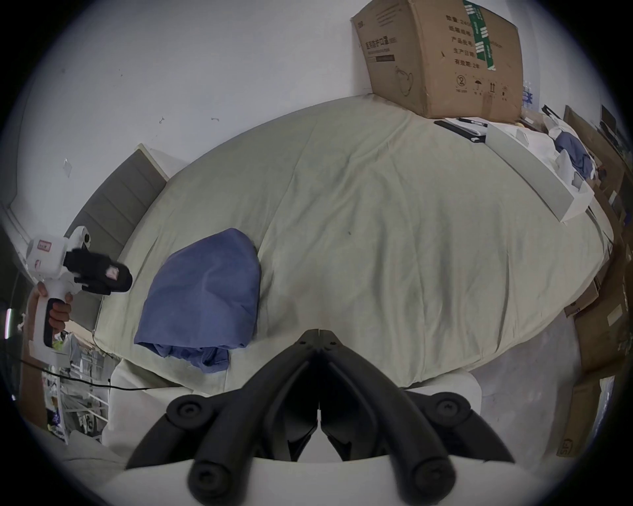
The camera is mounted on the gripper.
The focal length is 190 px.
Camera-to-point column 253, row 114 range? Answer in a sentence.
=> Seen from the camera, point column 253, row 114 lies at a depth of 84.9 centimeters.
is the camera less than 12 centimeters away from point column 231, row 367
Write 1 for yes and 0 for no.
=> 0
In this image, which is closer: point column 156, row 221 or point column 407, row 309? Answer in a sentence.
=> Weighing point column 156, row 221 against point column 407, row 309 for camera distance, the nearer is point column 407, row 309.
